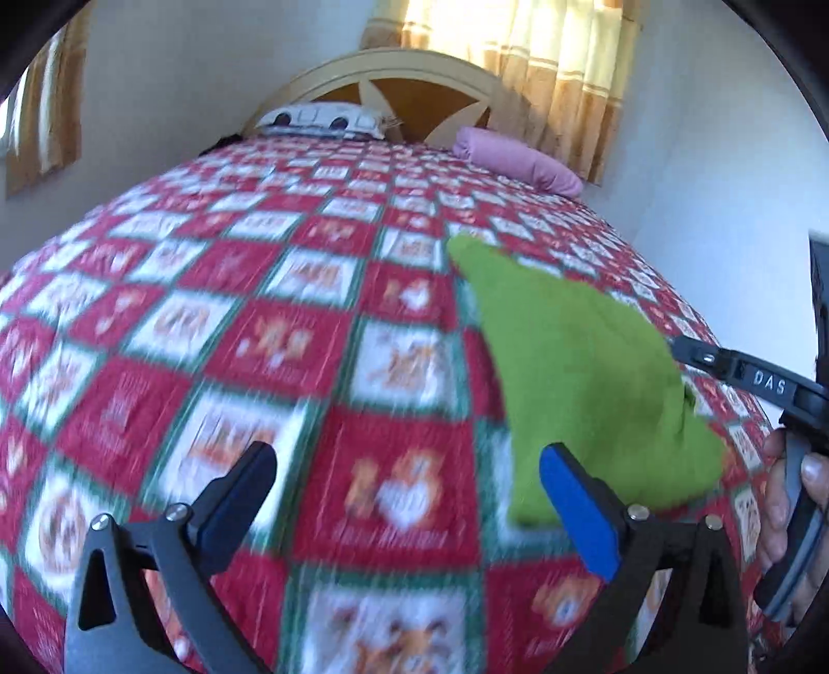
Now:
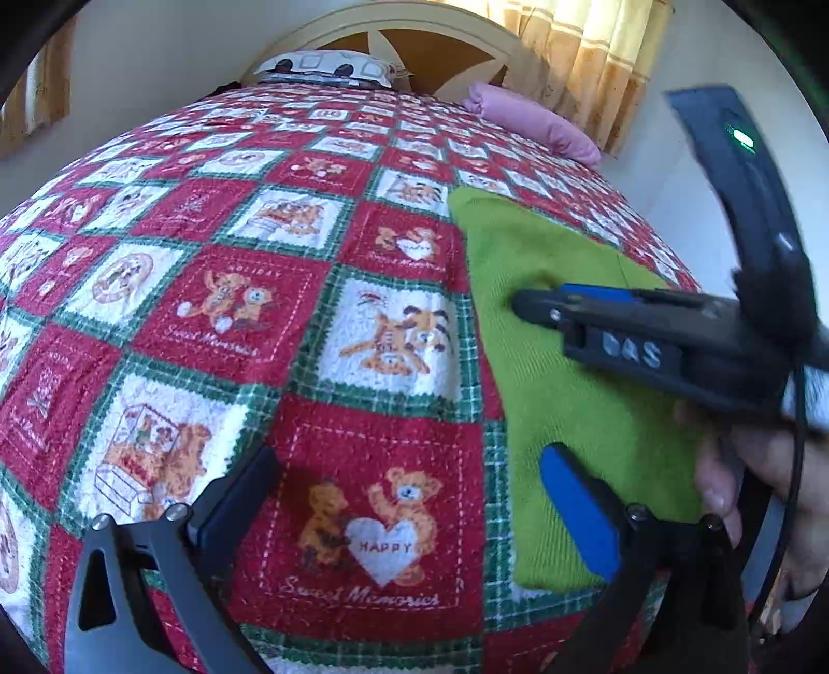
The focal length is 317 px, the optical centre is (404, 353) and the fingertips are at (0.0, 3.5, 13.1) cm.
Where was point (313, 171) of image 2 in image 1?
[328, 235]
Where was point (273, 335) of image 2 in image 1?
[317, 366]
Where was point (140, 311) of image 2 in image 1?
[205, 348]
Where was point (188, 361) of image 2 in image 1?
[253, 385]
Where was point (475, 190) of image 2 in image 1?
[466, 240]
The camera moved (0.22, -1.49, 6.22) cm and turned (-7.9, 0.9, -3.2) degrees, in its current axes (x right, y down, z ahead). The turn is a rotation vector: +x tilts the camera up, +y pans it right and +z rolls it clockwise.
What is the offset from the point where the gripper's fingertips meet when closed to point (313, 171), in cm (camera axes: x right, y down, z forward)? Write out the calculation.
Same point in image 1: (328, 235)
Lens distortion: too large to triangulate
Estimated depth ≈ 26.3 cm
Right of the camera ≈ -8.8 cm
Down from the camera ≈ -17.6 cm
From the fingertips = (right, down, depth) - fingertips = (-8.8, -17.6, 26.3) - (0.0, 3.5, 13.1) = (-8.8, -21.1, 13.2) cm
Between the fingers? no
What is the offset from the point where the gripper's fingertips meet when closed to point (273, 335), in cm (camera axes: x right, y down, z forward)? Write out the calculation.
Same point in image 1: (317, 366)
Lens distortion: too large to triangulate
Estimated depth ≈ 14.9 cm
Right of the camera ≈ -6.5 cm
Down from the camera ≈ -0.9 cm
From the fingertips = (right, down, depth) - fingertips = (-6.5, -0.9, 14.9) - (0.0, 3.5, 13.1) = (-6.5, -4.4, 1.8) cm
Between the fingers? no
